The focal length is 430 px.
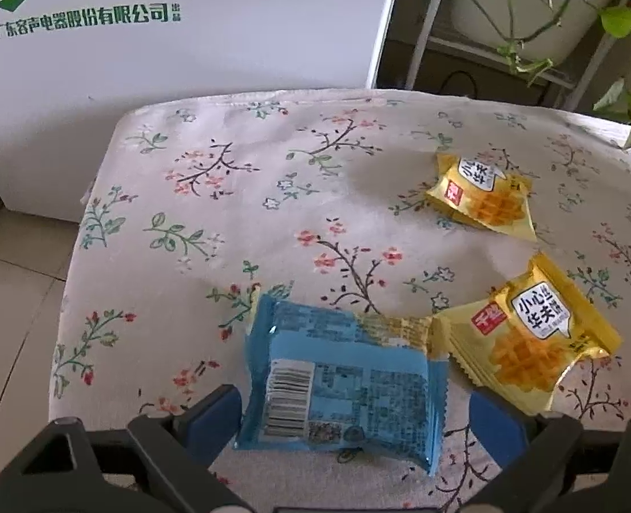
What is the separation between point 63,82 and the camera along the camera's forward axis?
0.343 m

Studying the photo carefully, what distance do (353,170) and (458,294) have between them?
0.102m

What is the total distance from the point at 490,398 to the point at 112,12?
369mm

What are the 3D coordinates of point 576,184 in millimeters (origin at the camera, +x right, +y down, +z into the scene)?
(199, -60, 282)

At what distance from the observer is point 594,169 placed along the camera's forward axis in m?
0.302

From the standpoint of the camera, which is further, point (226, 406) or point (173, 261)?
point (173, 261)

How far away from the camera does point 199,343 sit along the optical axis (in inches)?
7.08

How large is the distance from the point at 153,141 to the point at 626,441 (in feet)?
0.953

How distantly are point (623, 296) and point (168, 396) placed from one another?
26.3 centimetres

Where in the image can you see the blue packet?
[341,382]

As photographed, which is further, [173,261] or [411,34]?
[411,34]

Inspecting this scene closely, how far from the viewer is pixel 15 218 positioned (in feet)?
1.844

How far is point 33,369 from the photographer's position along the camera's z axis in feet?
1.443

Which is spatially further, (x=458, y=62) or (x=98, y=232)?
(x=458, y=62)

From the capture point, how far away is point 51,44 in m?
0.307

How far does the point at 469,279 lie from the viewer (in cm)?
21.3

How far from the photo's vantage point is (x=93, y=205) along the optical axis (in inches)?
8.96

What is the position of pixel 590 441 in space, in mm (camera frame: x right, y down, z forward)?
(61, 41, 74)
